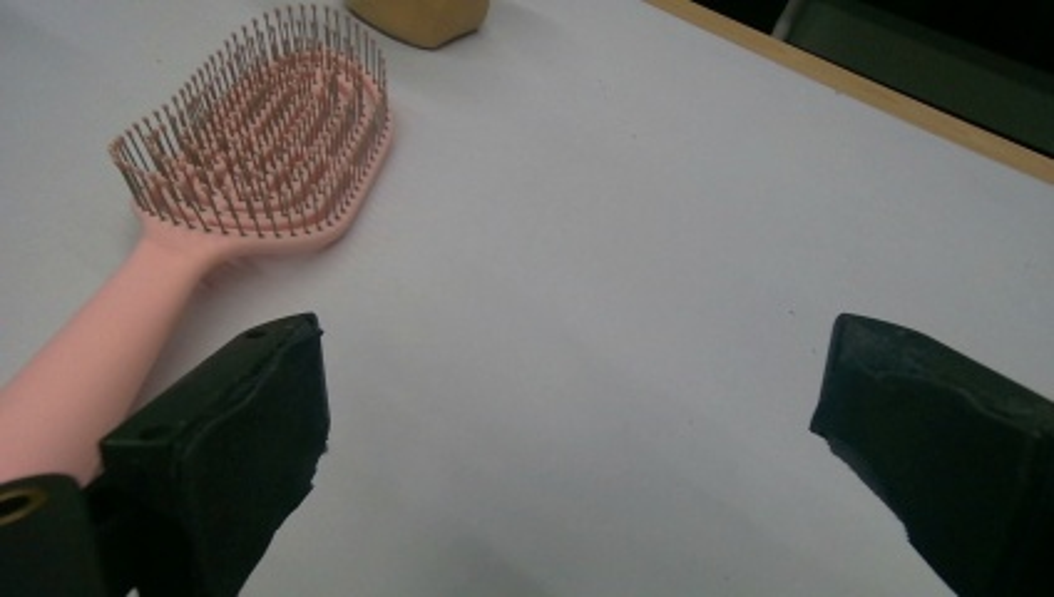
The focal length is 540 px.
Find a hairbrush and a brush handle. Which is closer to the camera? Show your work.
Hairbrush: pixel (249, 160), depth ≈ 19.8 cm
Brush handle: pixel (68, 399), depth ≈ 12.3 cm
Depths: 12.3 < 19.8
Closer to the camera: brush handle
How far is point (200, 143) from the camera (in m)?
0.199
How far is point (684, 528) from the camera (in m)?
0.150
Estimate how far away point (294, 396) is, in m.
0.077
